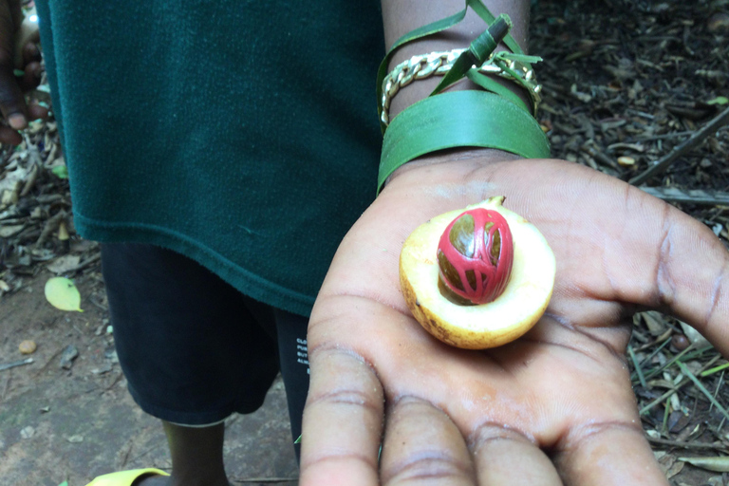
<question>How wide is the nutmeg seed @ (476, 257) from the gripper's point of view?</question>
<answer>25 mm.</answer>
<question>What would a ruler say the gold chain bracelet @ (445, 65) is, lengthwise?</question>
<answer>57 mm.</answer>
<question>Does the nutmeg fruit @ (477, 276) stretch wider than 20 mm?</question>
<answer>Yes.</answer>
